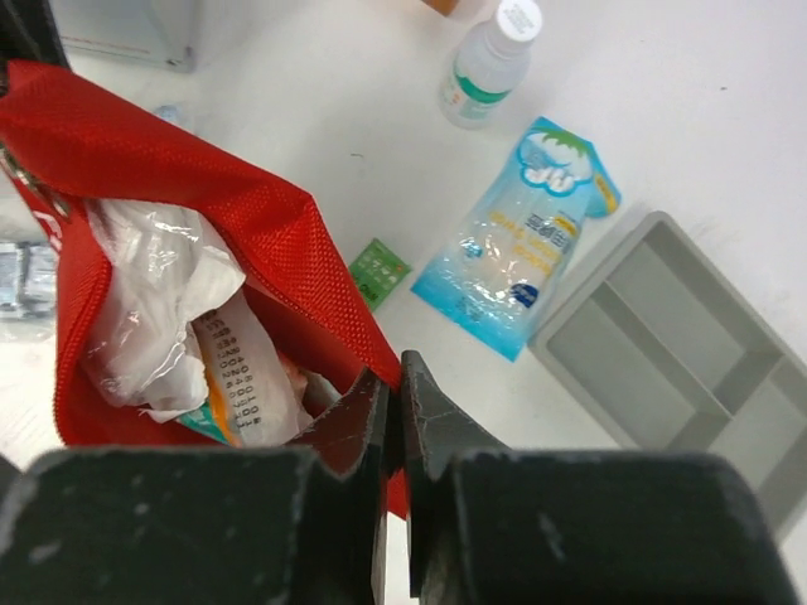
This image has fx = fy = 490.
Query: From the camera's view, does the blue sachet at <523, 241> add to the count of things on the gripper's right side?
Result: yes
Query: If the grey tray at <681, 359> were pushed sideways toward the image's middle, would it go left or right?
Result: left
